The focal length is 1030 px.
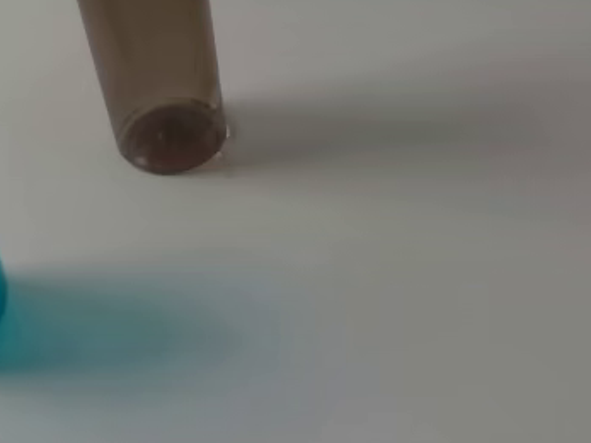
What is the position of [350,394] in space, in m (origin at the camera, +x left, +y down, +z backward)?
(-0.023, 0.073, -0.433)

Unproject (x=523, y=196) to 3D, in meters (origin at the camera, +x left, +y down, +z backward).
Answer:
(-0.112, -0.012, -0.515)

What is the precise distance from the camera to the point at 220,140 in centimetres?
54.7

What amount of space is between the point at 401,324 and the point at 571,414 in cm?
8.2

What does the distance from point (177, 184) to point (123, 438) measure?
0.502 ft

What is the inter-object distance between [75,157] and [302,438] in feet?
0.703

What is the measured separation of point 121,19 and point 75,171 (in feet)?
0.327

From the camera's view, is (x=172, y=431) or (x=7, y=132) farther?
(x=7, y=132)

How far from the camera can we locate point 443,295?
47.1cm

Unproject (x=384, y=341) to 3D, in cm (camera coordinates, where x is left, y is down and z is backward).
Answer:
(-3.9, 5.3, -45.3)

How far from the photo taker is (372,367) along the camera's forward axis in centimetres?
44.3

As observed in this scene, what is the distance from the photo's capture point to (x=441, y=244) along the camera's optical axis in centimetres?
49.5

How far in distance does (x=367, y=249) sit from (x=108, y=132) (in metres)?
0.162

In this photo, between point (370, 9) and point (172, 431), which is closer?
point (172, 431)

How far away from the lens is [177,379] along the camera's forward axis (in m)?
0.443

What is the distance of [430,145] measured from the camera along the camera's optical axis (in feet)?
1.782

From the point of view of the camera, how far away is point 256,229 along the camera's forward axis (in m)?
0.506

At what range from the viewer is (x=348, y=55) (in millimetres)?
598

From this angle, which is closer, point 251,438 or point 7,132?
point 251,438

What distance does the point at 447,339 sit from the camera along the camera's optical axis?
453 mm

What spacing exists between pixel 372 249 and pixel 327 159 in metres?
0.067
